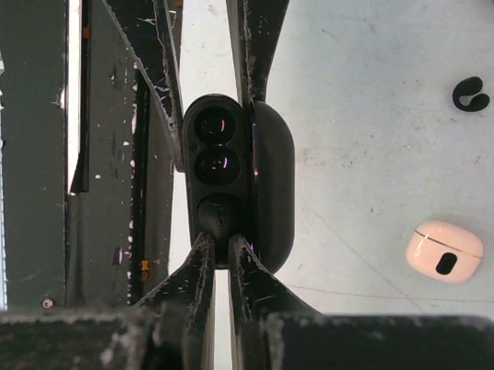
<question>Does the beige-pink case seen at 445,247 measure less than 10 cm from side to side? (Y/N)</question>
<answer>Y.</answer>
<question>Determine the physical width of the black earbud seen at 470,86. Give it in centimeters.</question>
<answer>2.2 cm.</answer>
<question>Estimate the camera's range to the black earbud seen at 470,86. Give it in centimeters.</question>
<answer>29.3 cm.</answer>
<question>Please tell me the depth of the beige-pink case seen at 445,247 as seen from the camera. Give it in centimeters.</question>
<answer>30.2 cm.</answer>
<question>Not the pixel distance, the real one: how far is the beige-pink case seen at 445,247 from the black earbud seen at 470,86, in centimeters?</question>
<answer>12.2 cm.</answer>
